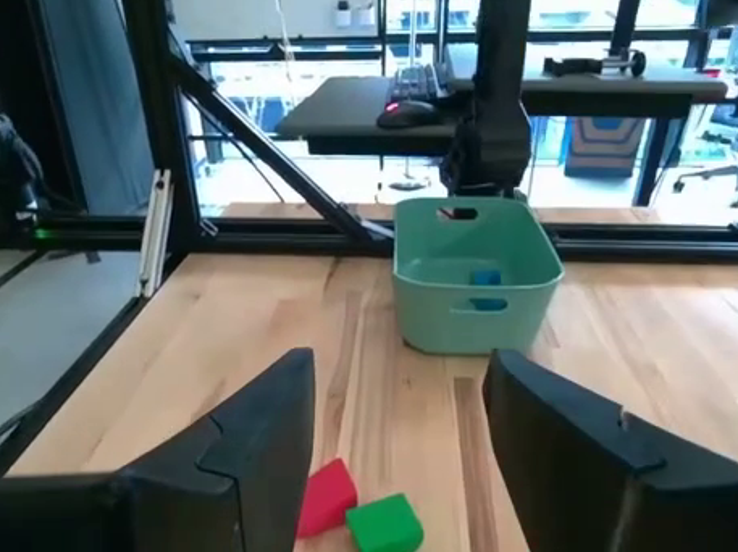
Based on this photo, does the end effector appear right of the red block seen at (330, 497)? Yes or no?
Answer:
Yes
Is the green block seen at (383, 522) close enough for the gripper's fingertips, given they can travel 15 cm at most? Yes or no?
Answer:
No
